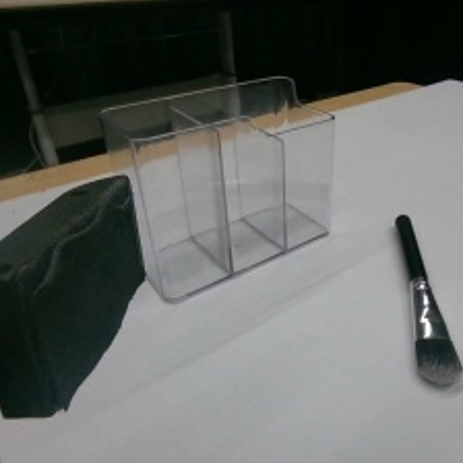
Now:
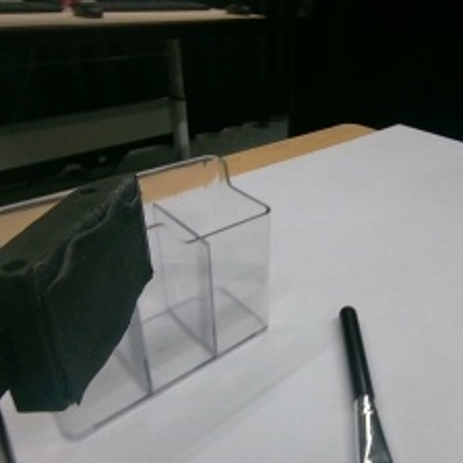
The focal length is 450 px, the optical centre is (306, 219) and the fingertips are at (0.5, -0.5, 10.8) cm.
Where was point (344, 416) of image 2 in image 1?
[400, 295]
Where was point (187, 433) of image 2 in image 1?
[263, 304]
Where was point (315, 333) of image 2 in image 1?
[373, 237]
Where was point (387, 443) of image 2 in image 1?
[439, 310]
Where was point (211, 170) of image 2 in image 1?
[283, 92]
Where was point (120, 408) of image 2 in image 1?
[207, 283]
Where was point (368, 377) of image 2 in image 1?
[422, 264]
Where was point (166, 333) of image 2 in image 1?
[241, 234]
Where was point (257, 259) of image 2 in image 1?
[320, 180]
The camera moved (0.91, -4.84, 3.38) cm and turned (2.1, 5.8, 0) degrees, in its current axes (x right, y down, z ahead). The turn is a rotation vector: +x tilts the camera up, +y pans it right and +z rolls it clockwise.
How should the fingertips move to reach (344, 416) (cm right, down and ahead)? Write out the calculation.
In image 1: (400, 295)
Lens distortion: small
With the camera's turn undone = (400, 295) rotated by (-2.1, -5.8, 0) degrees = (354, 311)
Parallax in y = 311 − 416 = -105 px
Pixels from centre = 311 − 219 = 92 px
Depth = (focal length × move down − pixels from centre × move ahead) ÷ parallax = (450 × (-4.84) − 92 × 3.38) ÷ (-105) = (-2178 − 310.96) ÷ (-105) = -2488.96 ÷ (-105) = 23.7 cm
Right of the camera = (x − centre x) × depth ÷ focal length = (344 − 306) × 23.7 ÷ 450 = 2.0 cm
Down from the camera = (y − centre y) × depth ÷ focal length = (416 − 219) × 23.7 ÷ 450 = 10.4 cm
Offset = (right, down, depth) − fingertips = (2.0, 10.4, 23.7) − (0.5, -0.5, 10.8) = (1.5, 10.9, 12.9) cm
Would the fingertips close on that exact spot? no
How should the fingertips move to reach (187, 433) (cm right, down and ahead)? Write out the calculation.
In image 1: (263, 304)
Lens distortion: small
With the camera's turn undone = (263, 304) rotated by (-2.1, -5.8, 0) degrees = (216, 323)
Parallax in y = 323 − 433 = -110 px
Pixels from centre = 323 − 219 = 104 px
Depth = (focal length × move down − pixels from centre × move ahead) ÷ parallax = (450 × (-4.84) − 104 × 3.38) ÷ (-110) = (-2178 − 351.52) ÷ (-110) = -2529.52 ÷ (-110) = 23.0 cm
Right of the camera = (x − centre x) × depth ÷ focal length = (187 − 306) × 23.0 ÷ 450 = -6.1 cm
Down from the camera = (y − centre y) × depth ÷ focal length = (433 − 219) × 23.0 ÷ 450 = 10.9 cm
Offset = (right, down, depth) − fingertips = (-6.1, 10.9, 23.0) − (0.5, -0.5, 10.8) = (-6.6, 11.4, 12.2) cm
Would the fingertips close on that exact spot? no
